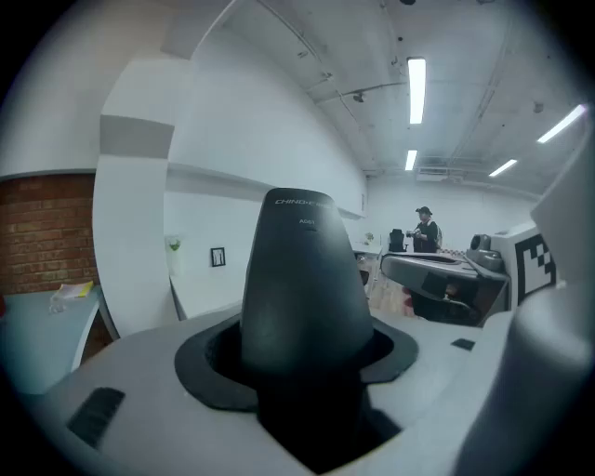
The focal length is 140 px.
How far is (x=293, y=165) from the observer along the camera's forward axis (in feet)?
4.760

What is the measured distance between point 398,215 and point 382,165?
172.3 centimetres

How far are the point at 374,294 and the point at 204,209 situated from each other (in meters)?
2.780

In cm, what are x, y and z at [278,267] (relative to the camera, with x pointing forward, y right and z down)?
(7.8, -1.1, 1.7)

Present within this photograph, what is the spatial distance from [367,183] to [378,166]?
89.6 cm

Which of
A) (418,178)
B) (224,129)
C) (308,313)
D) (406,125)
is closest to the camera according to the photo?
(308,313)

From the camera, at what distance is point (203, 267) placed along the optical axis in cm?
96.3

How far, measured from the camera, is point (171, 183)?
0.722 metres

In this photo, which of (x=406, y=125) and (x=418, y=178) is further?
(x=418, y=178)

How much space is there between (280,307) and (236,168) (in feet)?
3.721

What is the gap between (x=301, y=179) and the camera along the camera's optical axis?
63.04 inches

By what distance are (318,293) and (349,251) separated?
36 millimetres

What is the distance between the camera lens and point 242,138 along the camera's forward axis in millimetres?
927

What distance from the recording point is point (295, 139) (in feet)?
4.657

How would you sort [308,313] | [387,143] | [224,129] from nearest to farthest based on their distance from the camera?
[308,313] < [224,129] < [387,143]

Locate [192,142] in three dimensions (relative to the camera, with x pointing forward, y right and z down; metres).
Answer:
(0.663, -0.664, -0.596)

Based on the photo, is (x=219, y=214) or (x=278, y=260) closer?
(x=278, y=260)

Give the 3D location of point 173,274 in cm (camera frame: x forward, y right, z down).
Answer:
(72.7, -82.0, 25.0)

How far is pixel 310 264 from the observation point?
77mm

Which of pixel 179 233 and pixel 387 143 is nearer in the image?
pixel 179 233

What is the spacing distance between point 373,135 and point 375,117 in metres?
0.543

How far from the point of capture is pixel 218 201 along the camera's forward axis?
1.018m

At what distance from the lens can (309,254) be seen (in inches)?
3.19
